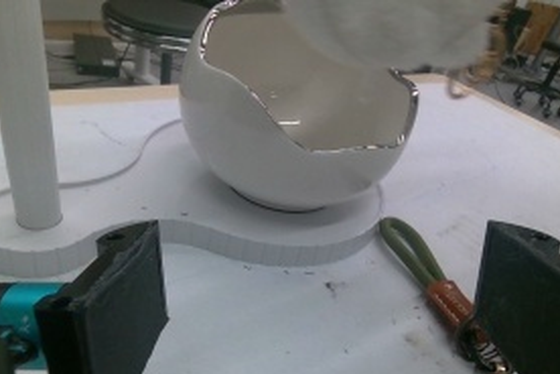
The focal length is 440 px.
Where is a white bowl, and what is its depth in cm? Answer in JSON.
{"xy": [299, 120], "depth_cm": 30.3}
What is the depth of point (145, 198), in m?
0.251
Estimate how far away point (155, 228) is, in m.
0.100
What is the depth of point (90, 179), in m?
0.252
